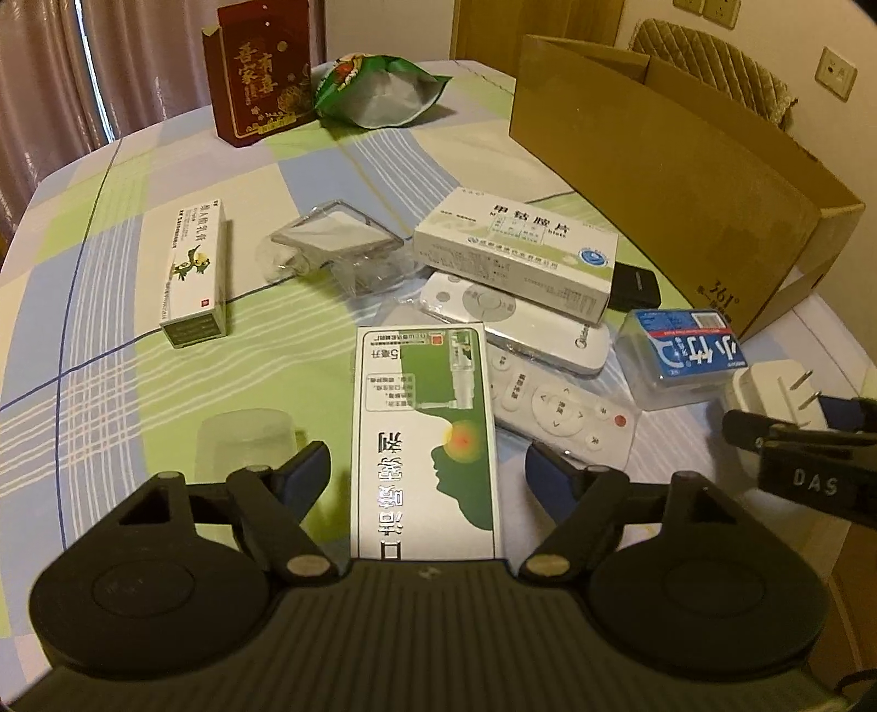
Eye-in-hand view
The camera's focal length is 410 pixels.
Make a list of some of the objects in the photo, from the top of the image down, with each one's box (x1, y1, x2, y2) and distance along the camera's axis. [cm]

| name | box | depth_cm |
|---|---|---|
| brown cardboard box | [510, 36, 864, 336] | 18.9 |
| green plastic bag | [315, 54, 451, 129] | 35.4 |
| white medicine box | [413, 188, 618, 324] | 21.1 |
| clear plastic packaging | [257, 199, 421, 297] | 22.4 |
| black plastic object | [608, 262, 662, 312] | 24.0 |
| white remote control | [420, 272, 611, 376] | 21.3 |
| clear plastic packaging | [372, 297, 447, 326] | 21.6 |
| clear plastic packaging | [615, 309, 748, 411] | 18.9 |
| white remote control | [487, 344, 636, 470] | 18.9 |
| clear plastic packaging | [192, 409, 298, 549] | 17.9 |
| black plastic object | [12, 446, 829, 712] | 4.5 |

